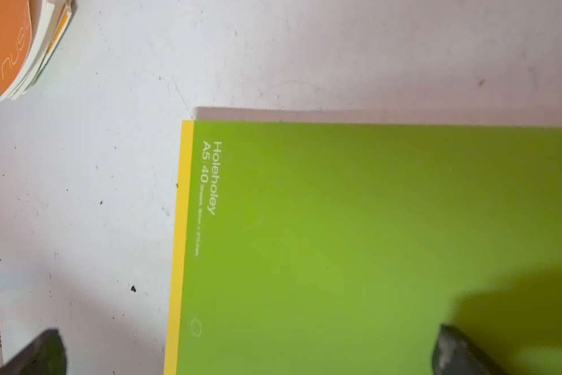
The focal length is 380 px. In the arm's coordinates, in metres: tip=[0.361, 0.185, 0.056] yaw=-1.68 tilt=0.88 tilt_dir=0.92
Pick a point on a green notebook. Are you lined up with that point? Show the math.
Green notebook: at (352, 236)
Spot straight below the gripper: (346, 298)
Gap right in the picture ≈ 0.002 m
Gap up in the picture ≈ 0.018 m
Picture right, in the arm's axes = (cos(yaw), sin(yaw)) = (cos(-1.68), sin(-1.68)) = (-0.109, -0.994)
Picture up, in the arm's axes = (-sin(yaw), cos(yaw)) = (0.994, -0.109)
Move = gap right × picture right + gap up × picture up = 0.002 × (-0.109, -0.994) + 0.018 × (0.994, -0.109) = (0.018, -0.004) m
Target = tip + move = (0.361, 0.185) + (0.018, -0.004) = (0.379, 0.181) m
Length of the move = √(0.018² + (-0.004)²) = 0.018 m
Lined up (within 0.02 m)? 0.018 < 0.02, so yes
